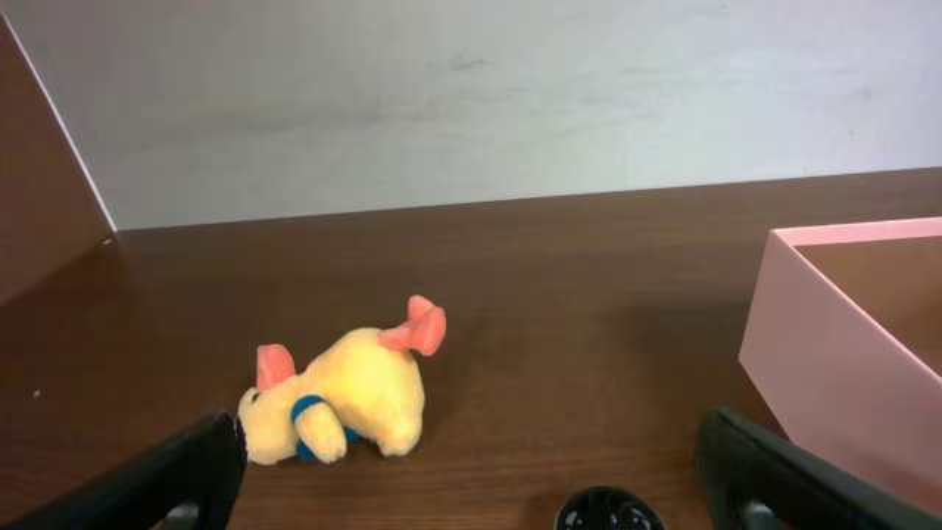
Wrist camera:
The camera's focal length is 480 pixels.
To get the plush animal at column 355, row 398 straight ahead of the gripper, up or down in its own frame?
Move the gripper down.
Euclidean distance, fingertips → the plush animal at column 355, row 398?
Something like 20.5 centimetres.
